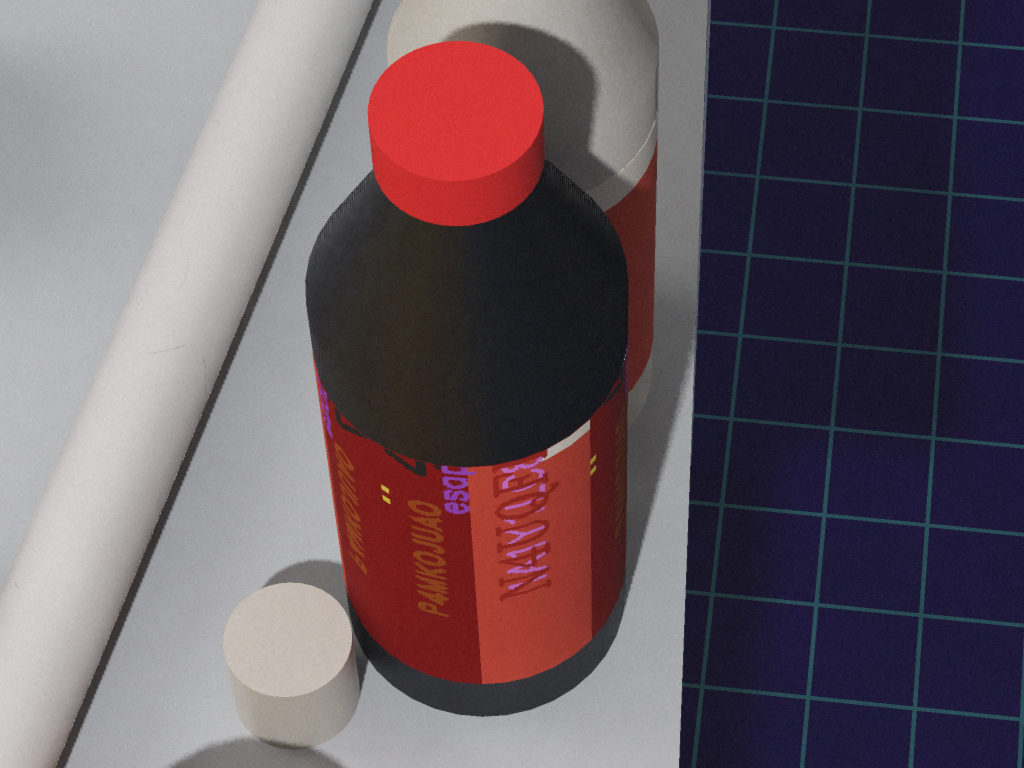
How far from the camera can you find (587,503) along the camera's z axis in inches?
24.37

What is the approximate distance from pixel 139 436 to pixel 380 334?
128 millimetres

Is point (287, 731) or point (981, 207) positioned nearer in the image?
point (287, 731)

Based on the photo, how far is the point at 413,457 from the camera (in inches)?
23.23

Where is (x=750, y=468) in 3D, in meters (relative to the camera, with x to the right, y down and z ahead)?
(0.133, 0.047, 1.796)

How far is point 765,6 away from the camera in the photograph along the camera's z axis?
1.973 m

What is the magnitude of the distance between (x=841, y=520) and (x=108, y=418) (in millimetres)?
1124

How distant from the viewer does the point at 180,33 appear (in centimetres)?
77.5

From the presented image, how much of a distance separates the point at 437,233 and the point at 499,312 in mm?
19

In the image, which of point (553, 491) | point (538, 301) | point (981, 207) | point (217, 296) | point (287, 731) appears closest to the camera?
point (538, 301)

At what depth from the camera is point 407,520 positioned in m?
0.611

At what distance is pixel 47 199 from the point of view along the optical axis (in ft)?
2.460

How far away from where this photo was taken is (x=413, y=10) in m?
0.611

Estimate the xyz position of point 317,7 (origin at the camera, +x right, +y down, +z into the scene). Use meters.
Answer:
(-0.045, -0.087, 0.747)

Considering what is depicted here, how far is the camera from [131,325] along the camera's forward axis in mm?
701

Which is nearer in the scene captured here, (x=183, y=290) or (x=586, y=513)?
(x=586, y=513)

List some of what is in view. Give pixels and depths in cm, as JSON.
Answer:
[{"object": "cylinder", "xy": [292, 665], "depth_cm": 65.5}]

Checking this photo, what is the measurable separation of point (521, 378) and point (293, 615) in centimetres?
11.1
